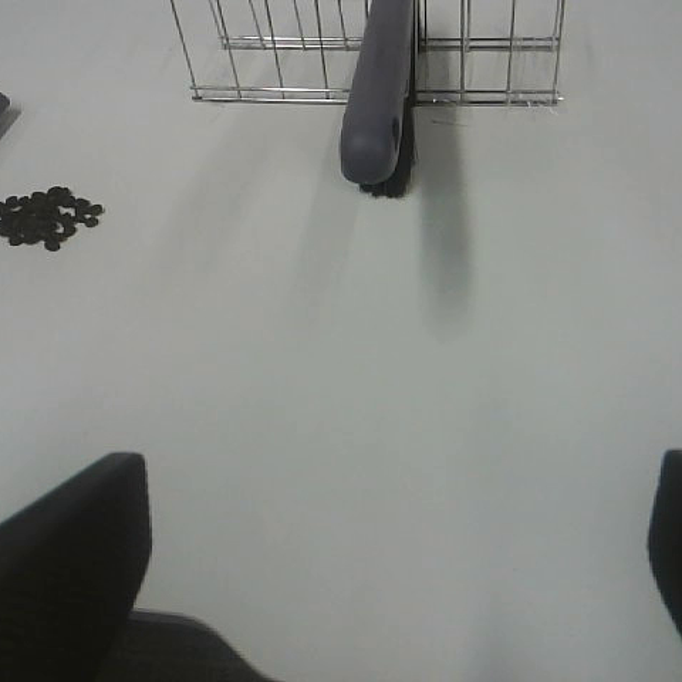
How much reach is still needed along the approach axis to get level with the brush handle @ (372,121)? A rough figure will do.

Looks like 10 in.

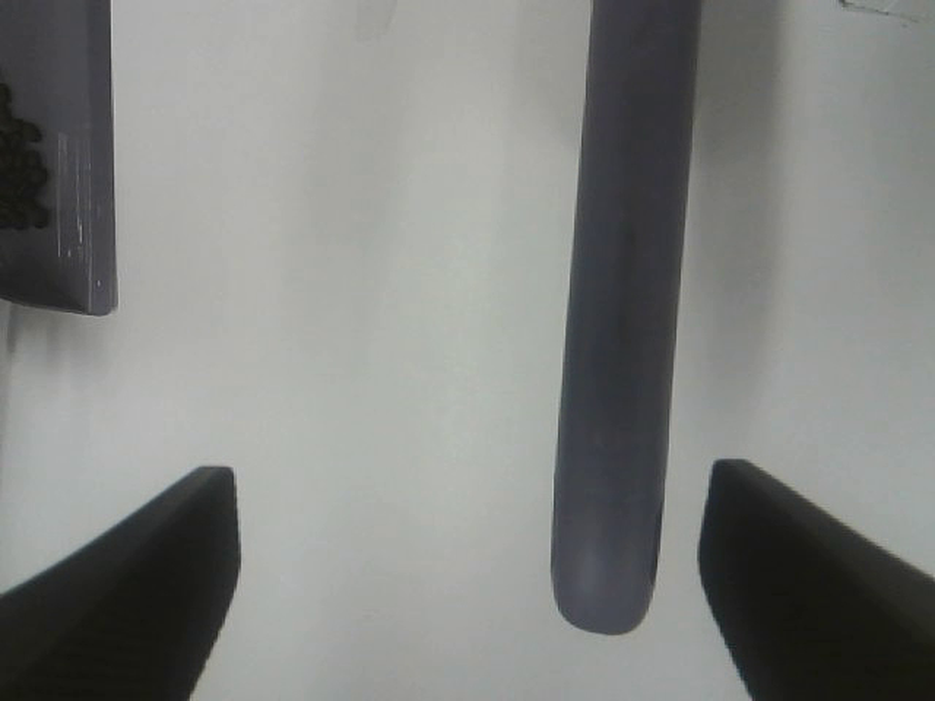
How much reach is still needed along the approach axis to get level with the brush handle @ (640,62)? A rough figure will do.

Looks like 3 in.

